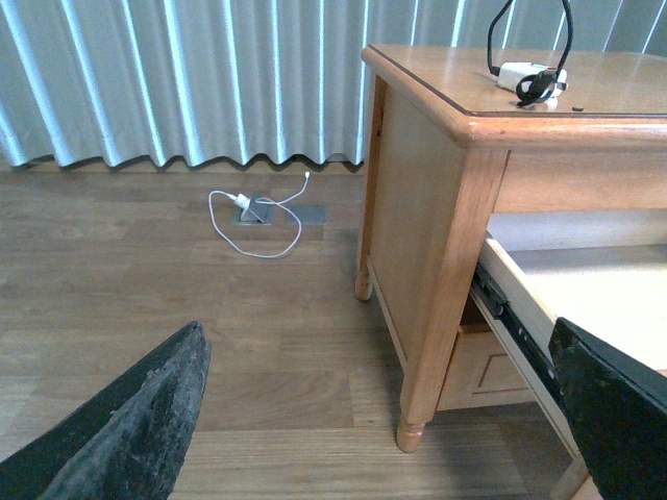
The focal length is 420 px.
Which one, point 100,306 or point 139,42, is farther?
point 139,42

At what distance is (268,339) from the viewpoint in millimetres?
826

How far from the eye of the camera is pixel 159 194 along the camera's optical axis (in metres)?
1.325

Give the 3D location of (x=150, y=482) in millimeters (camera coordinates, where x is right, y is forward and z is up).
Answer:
(-34, 77, -42)

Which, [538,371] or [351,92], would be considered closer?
[538,371]

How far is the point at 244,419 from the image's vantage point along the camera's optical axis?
2.211ft

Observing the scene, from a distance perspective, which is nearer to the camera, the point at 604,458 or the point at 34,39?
the point at 604,458

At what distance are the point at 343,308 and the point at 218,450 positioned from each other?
1.277ft

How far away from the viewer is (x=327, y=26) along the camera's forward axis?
1.267 m

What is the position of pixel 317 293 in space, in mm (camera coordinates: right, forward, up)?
(-36, 948, -85)

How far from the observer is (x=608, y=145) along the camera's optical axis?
34.4cm

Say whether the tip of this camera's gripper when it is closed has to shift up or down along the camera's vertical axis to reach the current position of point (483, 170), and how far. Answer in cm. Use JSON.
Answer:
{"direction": "up", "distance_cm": 9.4}

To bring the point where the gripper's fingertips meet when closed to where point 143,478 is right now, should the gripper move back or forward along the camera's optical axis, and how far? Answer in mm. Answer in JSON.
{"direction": "back", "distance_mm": 27}

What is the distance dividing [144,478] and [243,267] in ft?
3.160

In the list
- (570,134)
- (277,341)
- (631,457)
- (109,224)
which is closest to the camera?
(631,457)

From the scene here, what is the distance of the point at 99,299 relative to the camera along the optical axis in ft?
2.971

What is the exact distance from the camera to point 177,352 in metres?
0.084

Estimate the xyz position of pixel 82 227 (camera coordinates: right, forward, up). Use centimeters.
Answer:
(-69.1, 113.9, 7.8)

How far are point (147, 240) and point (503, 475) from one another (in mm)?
968

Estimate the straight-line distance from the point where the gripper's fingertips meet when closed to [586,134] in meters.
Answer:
0.326

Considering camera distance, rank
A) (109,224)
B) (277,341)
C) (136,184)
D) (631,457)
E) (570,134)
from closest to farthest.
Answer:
(631,457), (570,134), (277,341), (109,224), (136,184)

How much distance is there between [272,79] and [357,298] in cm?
80.8

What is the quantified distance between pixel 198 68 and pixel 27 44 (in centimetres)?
48.7

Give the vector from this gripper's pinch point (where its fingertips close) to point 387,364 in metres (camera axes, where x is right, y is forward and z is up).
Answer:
(0.093, 0.680, -0.182)

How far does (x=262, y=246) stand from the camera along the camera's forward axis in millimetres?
1098

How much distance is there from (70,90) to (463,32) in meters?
1.244

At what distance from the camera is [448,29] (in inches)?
49.43
